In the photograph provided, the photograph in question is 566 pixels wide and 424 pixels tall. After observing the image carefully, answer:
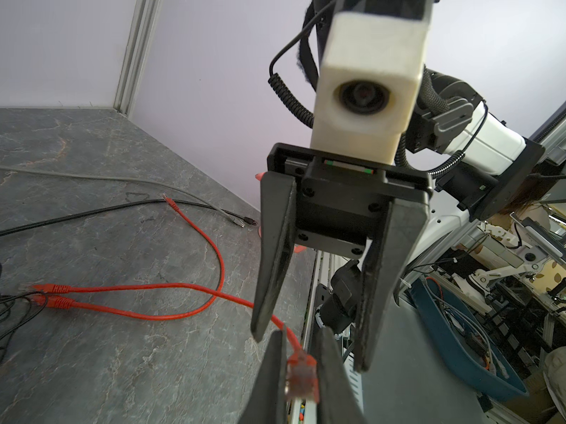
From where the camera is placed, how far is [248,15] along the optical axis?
61.7 centimetres

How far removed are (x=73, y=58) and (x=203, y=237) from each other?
1.666 ft

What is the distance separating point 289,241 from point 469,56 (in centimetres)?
69.7

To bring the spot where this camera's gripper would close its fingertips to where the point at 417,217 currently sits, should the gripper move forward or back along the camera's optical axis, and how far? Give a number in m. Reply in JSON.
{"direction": "forward", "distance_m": 0.026}

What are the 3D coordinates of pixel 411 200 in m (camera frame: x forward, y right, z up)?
(0.125, 0.070, 0.006)

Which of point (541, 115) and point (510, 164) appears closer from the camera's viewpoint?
point (510, 164)

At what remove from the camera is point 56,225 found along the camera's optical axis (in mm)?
372

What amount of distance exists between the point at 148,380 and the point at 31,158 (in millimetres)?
414

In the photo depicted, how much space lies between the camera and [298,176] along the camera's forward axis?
5.80 inches

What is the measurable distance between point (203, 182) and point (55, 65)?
386 millimetres

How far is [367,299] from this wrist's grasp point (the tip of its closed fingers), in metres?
0.044

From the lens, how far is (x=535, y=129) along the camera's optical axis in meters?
0.553

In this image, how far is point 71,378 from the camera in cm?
26.0

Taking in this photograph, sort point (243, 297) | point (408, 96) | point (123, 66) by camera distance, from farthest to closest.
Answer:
point (123, 66) > point (243, 297) > point (408, 96)

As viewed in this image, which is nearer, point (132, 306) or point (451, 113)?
point (451, 113)

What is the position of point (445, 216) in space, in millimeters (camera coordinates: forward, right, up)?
(381, 271, -7)

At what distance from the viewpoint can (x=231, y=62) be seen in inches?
26.19

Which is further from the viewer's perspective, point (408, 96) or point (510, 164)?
point (510, 164)

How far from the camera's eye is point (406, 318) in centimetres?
68.7

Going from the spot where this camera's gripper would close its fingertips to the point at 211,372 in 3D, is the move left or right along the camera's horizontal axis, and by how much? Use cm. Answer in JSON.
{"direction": "left", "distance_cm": 10.0}

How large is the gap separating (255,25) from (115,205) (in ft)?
1.739

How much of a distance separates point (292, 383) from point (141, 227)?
1.473ft

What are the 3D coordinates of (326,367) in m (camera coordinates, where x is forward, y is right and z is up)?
(0.071, 0.013, -0.044)

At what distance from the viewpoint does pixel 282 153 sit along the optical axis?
0.500 ft

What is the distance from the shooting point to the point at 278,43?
0.626m

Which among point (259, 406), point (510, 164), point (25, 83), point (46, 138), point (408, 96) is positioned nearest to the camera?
point (259, 406)

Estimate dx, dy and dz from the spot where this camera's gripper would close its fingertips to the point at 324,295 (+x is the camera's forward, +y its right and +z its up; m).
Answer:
(0.470, 0.096, -0.136)
